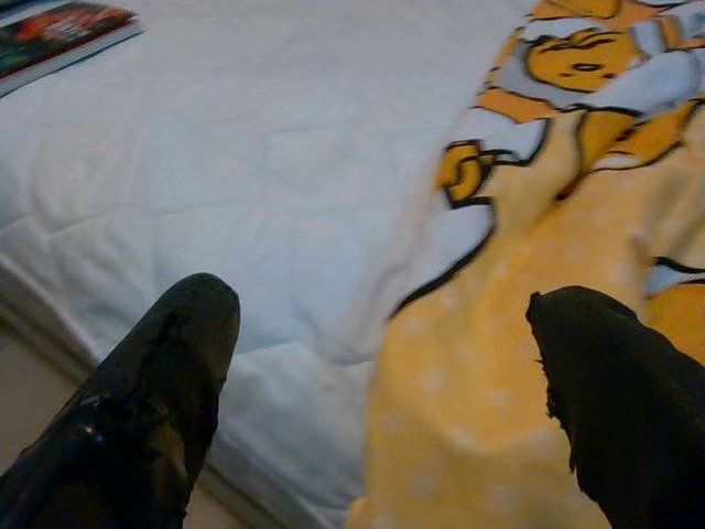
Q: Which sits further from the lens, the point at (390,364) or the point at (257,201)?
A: point at (257,201)
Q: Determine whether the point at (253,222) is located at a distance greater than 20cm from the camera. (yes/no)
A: Yes.
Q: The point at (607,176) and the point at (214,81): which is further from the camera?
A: point at (214,81)
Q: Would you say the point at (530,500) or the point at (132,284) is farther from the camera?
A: point at (132,284)
